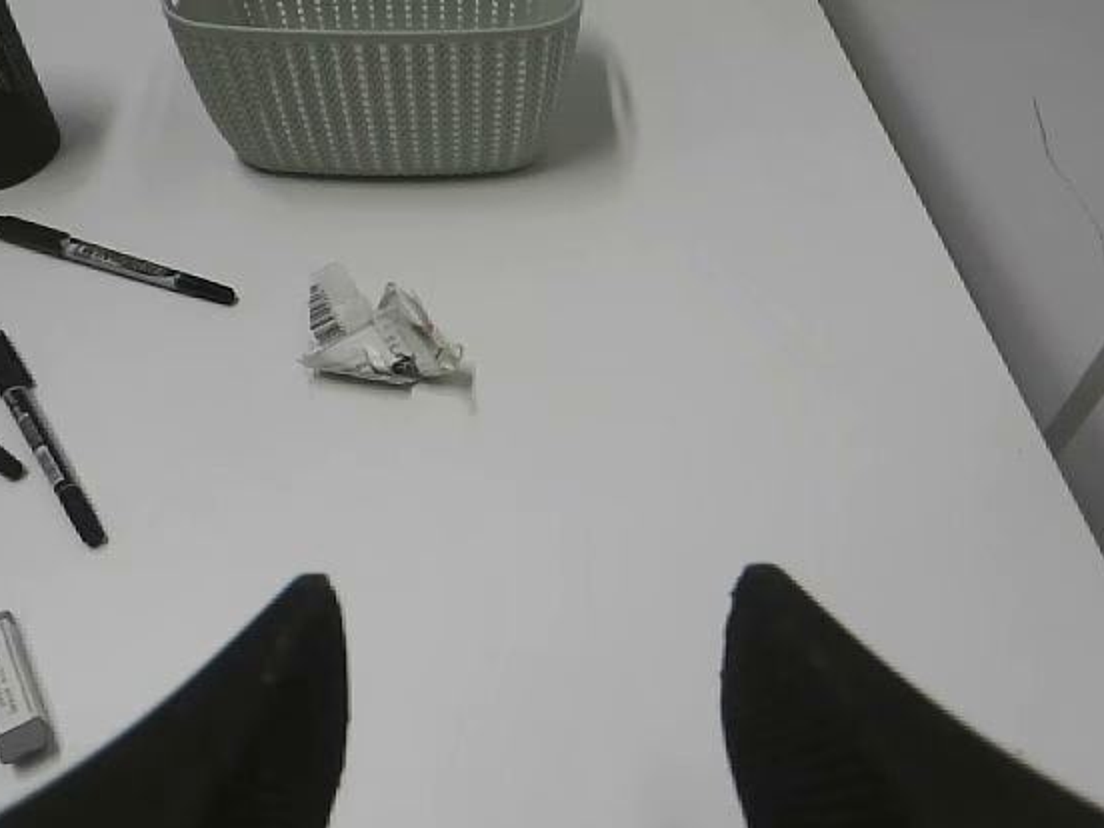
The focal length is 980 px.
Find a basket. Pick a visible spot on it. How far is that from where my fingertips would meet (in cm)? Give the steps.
Where the fingertips would meet: at (542, 647), depth ≈ 12.1 cm
Basket: at (363, 89), depth ≈ 46.7 cm
Ahead = object depth − fingertip depth = 46.7 − 12.1 = 34.6 cm
Right of the fingertips ≈ -8.8 cm
Down from the fingertips ≈ -19.3 cm
Straight-line distance = √(ahead² + right² + down²) = √(34.6² + (-8.8)² + (-19.3)²) = 40.6 cm
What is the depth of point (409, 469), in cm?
40.9
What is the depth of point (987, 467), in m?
0.417
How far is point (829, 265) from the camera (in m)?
0.491
